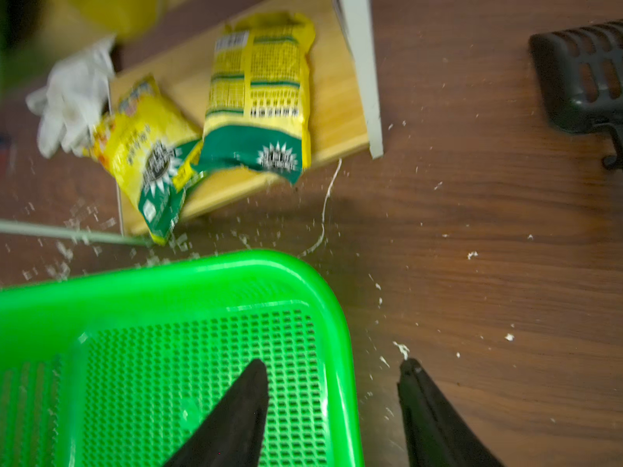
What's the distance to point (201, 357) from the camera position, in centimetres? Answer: 27.8
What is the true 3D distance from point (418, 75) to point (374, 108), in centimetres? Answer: 13.0
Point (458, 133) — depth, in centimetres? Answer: 25.0
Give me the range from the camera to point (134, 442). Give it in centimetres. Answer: 28.4
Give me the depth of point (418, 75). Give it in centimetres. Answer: 26.8
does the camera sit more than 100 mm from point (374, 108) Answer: yes
